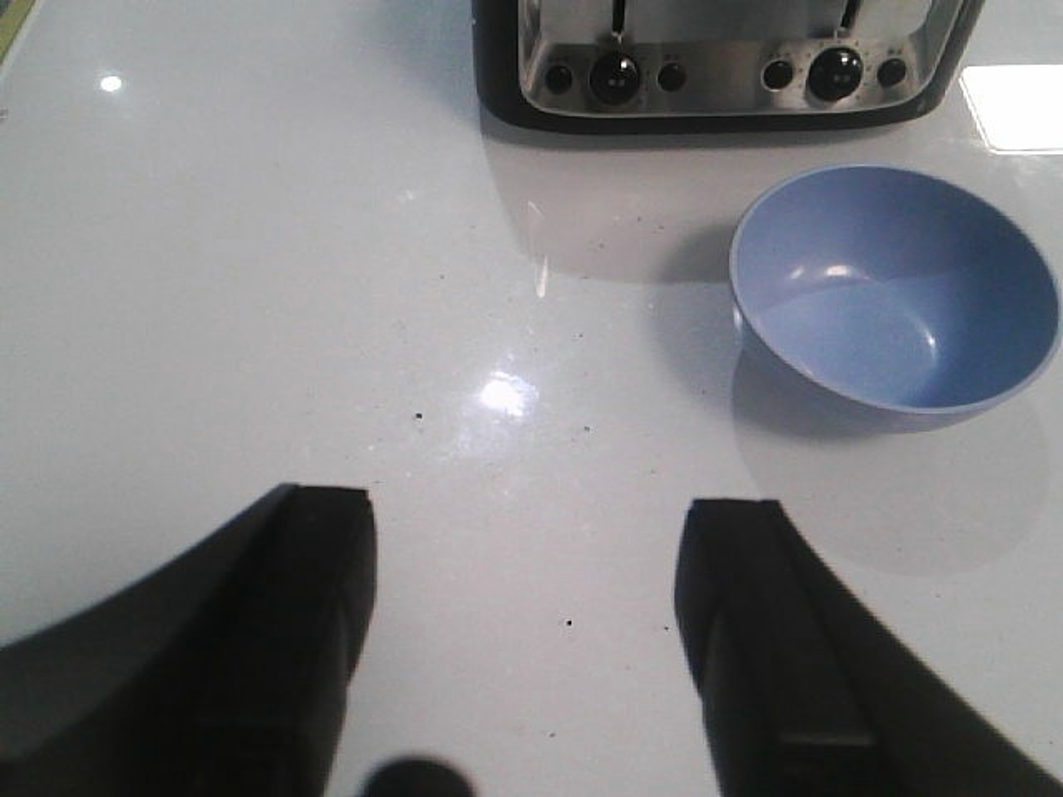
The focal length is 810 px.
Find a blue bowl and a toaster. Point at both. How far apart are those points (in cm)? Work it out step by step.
Blue bowl: pixel (891, 291), depth ≈ 40.4 cm
Toaster: pixel (562, 65), depth ≈ 43.7 cm
Difference in the image plane ≈ 20.3 cm
Depth difference = 43.7 - 40.4 = 3.3 cm
Distance = sqrt(difference in the image plane^2 + depth difference^2) = sqrt(20.3^2 + 3.3^2) = 20.6 cm
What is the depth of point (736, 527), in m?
0.104
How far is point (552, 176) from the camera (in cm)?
46.7
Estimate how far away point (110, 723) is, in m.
0.065
